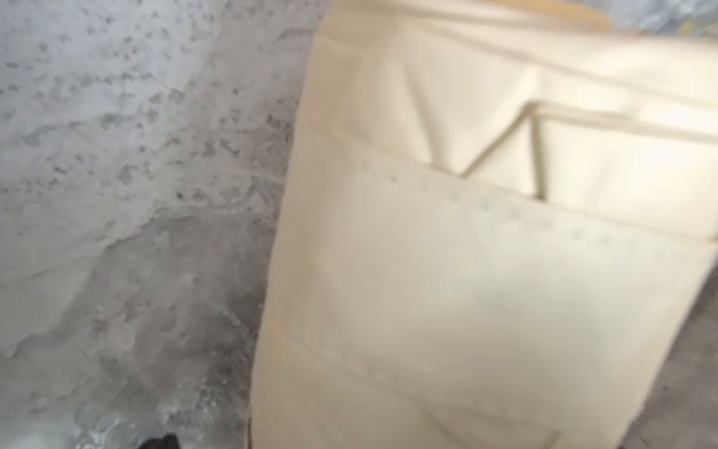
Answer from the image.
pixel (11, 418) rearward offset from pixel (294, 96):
2 cm
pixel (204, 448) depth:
12 cm
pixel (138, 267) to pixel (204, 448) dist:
5 cm
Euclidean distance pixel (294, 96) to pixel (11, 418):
10 cm
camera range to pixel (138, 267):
10 cm
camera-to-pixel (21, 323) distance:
10 cm
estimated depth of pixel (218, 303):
10 cm
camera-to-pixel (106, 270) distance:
10 cm
